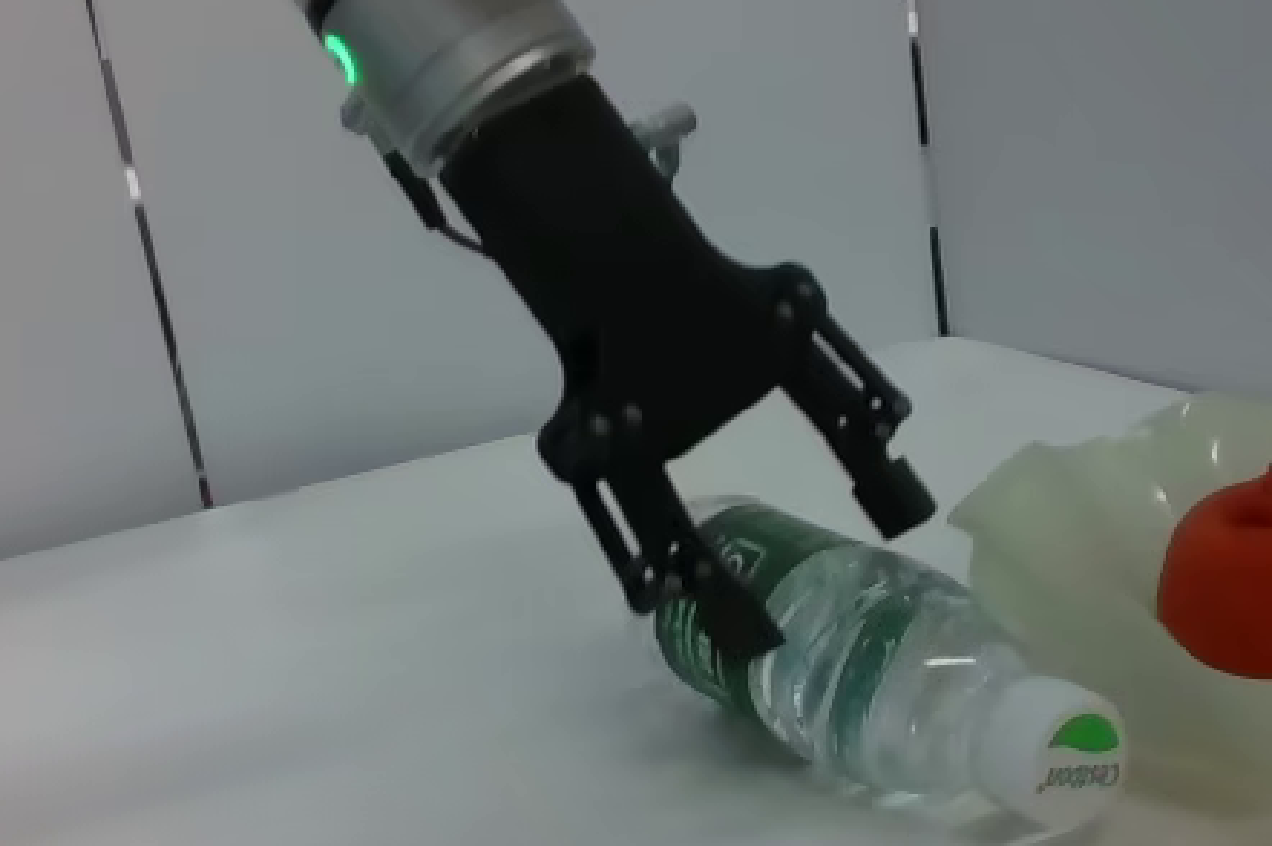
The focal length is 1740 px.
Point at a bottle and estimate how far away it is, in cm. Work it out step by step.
Pixel: (893, 686)
Edges: (857, 780), (935, 570)
Size in the image = sqrt((935 - 857)^2 + (780 - 570)^2) = 224 px
Actual size ≈ 5.8 cm
Distance = focal length * actual size / size in the image = 1740 * 5.8 / 224 = 45.1 cm
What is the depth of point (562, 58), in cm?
40.8
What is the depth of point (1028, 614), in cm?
46.7
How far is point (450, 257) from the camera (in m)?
0.88
